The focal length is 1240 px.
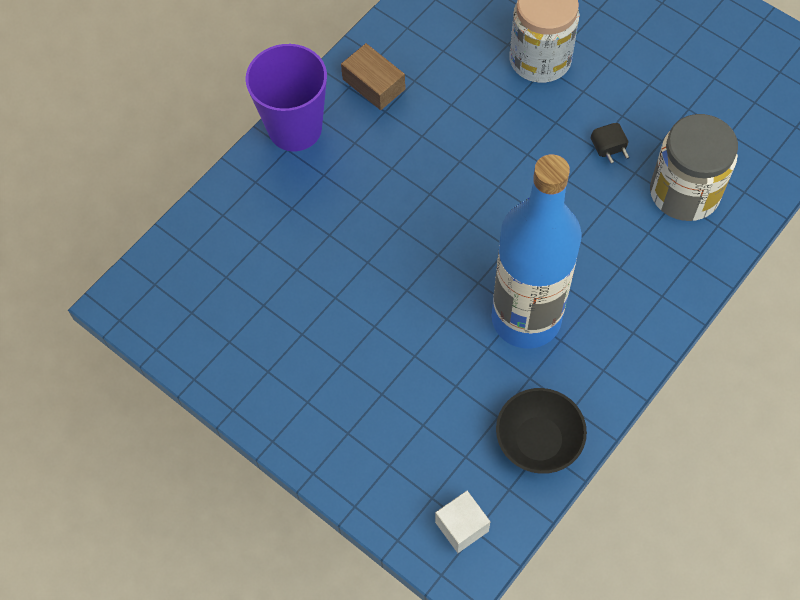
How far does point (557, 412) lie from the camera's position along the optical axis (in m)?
1.278

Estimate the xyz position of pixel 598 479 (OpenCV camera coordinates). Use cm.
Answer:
(32.5, 29.4, 203.1)

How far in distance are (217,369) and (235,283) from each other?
0.337ft

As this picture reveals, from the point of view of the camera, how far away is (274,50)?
54.15 inches

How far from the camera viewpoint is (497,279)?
4.071 ft

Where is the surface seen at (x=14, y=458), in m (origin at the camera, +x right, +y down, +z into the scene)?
(-0.643, 0.264, 2.066)

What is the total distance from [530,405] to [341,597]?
799 mm

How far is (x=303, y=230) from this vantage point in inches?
54.68

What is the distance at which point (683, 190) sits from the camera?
132.6 cm

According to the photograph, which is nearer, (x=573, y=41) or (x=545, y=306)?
(x=545, y=306)

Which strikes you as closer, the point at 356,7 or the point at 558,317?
the point at 558,317

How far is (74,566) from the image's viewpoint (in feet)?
6.513

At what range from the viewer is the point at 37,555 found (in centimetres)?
199.4

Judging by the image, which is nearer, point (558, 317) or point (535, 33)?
point (558, 317)

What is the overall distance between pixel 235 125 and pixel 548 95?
101.2 cm

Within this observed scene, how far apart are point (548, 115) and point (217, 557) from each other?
95.0 cm

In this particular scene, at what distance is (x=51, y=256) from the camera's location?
2230 mm

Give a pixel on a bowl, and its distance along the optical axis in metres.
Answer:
(541,430), 1.277 metres

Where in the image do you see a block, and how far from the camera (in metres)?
(462,521), 1.202 metres
